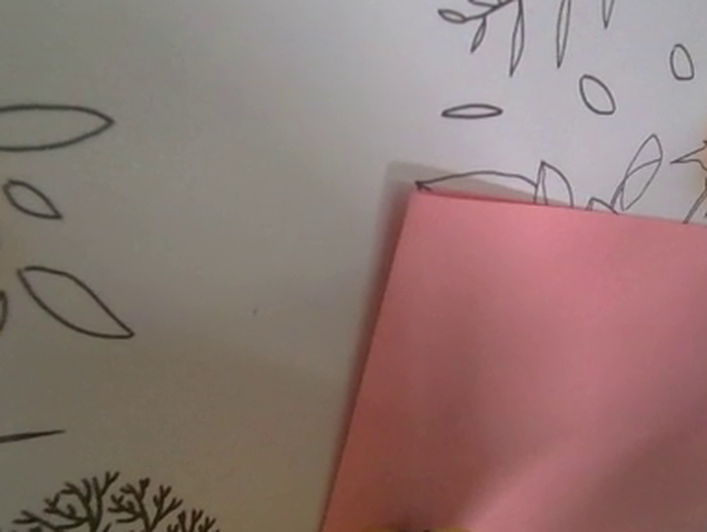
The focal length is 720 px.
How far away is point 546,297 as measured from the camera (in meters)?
0.090

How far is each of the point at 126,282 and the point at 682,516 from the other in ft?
0.380

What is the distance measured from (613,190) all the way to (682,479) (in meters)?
0.065

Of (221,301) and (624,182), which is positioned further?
(624,182)

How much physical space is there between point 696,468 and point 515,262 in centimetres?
7.1

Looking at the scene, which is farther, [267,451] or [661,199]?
[661,199]

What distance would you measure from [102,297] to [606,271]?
64 mm

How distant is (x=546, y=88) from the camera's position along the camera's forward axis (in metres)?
0.080

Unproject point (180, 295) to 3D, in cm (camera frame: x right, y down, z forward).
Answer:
(-1.5, 0.3, 6.6)

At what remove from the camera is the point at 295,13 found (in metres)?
0.063

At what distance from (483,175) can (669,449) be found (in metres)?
0.070

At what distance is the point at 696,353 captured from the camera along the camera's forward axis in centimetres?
11.4

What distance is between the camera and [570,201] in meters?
0.088

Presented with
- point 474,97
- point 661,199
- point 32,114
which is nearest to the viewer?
point 32,114

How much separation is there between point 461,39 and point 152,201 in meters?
0.034

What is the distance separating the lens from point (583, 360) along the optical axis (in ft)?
0.321

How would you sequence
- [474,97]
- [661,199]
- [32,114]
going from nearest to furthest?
[32,114], [474,97], [661,199]

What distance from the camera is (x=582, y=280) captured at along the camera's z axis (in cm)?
9.2

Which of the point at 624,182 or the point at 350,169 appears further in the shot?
the point at 624,182

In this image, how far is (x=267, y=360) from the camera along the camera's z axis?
0.238 feet

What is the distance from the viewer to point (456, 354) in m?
0.085

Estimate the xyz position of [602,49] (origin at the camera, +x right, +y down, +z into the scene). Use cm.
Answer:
(2.9, -2.5, 8.3)

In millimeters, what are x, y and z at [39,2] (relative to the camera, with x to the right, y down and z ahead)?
(-22, -19, 53)
